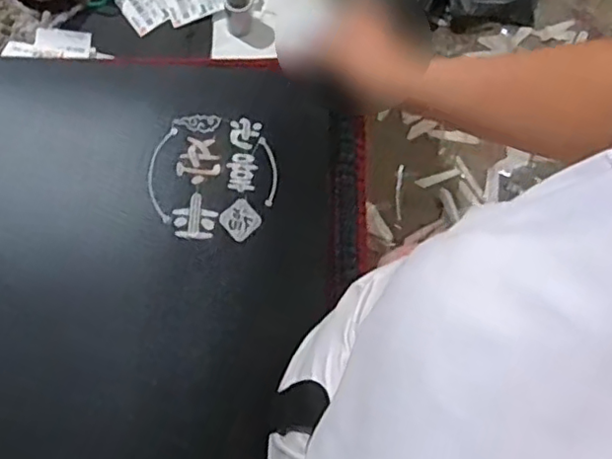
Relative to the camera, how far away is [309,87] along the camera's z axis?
75.8cm

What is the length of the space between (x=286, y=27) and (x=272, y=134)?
178 millimetres

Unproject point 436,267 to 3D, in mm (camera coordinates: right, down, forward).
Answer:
(59, 16, 290)

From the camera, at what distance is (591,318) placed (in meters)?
0.226

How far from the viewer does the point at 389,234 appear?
154.1cm

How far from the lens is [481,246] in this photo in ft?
0.911

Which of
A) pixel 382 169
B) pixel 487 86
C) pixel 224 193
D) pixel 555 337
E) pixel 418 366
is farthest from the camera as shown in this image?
pixel 382 169

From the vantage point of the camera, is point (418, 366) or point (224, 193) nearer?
point (418, 366)

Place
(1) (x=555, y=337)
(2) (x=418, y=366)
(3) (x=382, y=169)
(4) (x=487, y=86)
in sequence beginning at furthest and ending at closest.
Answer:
(3) (x=382, y=169)
(4) (x=487, y=86)
(2) (x=418, y=366)
(1) (x=555, y=337)

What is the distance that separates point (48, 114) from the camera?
0.706 meters

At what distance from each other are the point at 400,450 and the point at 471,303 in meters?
0.068

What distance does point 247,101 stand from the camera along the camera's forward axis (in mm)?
735

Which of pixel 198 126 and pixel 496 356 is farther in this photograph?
pixel 198 126

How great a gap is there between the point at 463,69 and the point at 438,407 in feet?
1.176

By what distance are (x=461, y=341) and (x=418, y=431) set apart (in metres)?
0.041

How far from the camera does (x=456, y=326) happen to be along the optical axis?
0.263 meters

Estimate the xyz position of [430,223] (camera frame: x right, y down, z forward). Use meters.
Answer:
(0.303, -0.021, 1.545)

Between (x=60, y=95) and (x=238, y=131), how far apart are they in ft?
0.759

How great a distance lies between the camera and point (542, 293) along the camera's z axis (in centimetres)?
24.2

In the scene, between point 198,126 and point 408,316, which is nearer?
point 408,316

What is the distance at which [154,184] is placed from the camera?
667mm

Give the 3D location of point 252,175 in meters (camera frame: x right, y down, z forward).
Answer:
(-0.062, -0.063, 0.684)

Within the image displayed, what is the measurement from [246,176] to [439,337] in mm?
447
